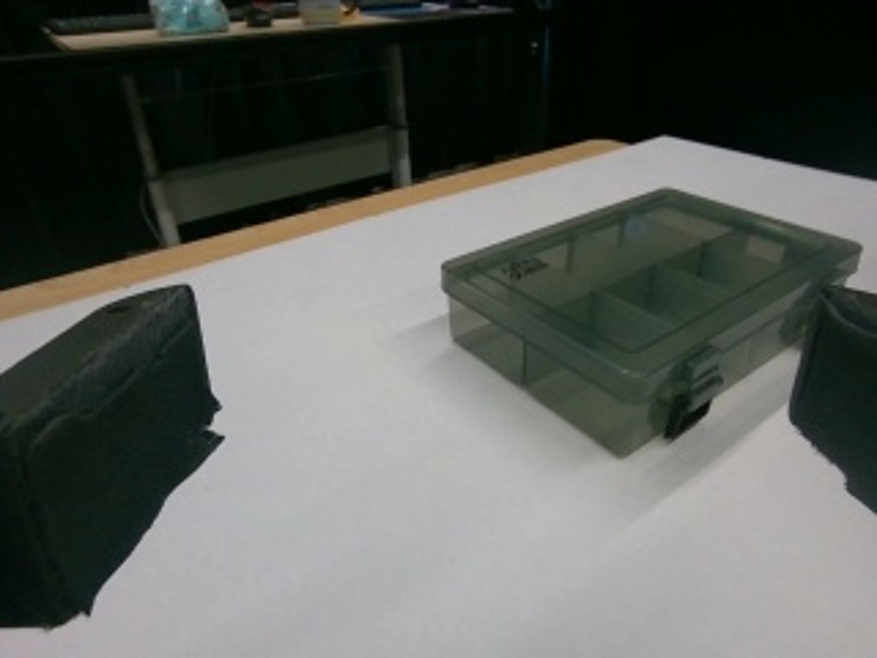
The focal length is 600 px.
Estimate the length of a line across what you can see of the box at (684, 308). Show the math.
Real span ≈ 21.2 cm
Opposite edges: (498, 370), (860, 250)
Span in pixels = √((860 − 498)² + (370 − 250)²) = 381 px
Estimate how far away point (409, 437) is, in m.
0.273
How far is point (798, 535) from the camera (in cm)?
22.0
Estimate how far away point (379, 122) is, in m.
2.215
